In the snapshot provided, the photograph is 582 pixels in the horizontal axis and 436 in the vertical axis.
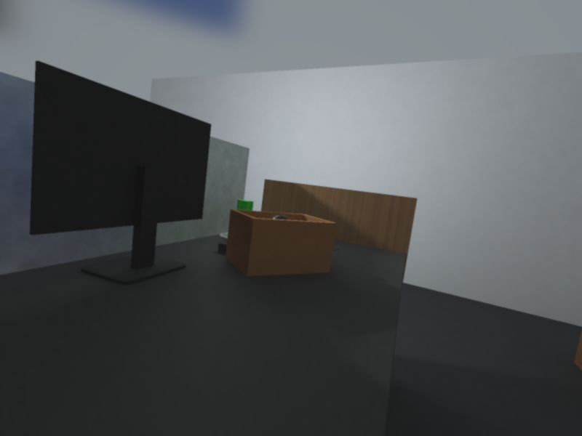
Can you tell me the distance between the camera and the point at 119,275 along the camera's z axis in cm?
76.2

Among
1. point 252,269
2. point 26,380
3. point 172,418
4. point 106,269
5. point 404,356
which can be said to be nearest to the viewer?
point 172,418

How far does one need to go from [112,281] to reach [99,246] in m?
0.42

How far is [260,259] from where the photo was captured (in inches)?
36.38

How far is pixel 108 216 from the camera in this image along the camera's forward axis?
0.74 meters

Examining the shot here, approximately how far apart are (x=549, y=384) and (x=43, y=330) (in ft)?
8.20

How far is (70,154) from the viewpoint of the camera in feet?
2.11

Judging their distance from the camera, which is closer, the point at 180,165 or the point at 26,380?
the point at 26,380

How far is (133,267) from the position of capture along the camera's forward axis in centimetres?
82.5

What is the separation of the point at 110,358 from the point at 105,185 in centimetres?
42.4

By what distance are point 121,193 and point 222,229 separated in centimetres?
102.9

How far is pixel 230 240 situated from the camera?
1.04m

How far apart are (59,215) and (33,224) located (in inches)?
1.91

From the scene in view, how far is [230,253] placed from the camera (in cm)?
103.5

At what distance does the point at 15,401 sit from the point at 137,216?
508mm

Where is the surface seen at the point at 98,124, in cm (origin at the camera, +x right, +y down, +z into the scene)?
(-42.2, -20.5, 68.8)

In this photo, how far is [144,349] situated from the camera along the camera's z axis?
0.49 m

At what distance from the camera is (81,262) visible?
0.85 metres

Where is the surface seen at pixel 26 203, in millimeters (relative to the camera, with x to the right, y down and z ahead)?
(-724, -41, 859)

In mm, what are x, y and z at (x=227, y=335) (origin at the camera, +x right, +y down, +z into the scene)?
(-114, 211, 563)

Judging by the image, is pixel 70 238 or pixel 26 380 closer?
pixel 26 380

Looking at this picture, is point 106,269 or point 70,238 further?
point 70,238

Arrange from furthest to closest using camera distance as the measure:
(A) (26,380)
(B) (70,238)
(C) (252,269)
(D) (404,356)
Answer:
(D) (404,356) → (B) (70,238) → (C) (252,269) → (A) (26,380)
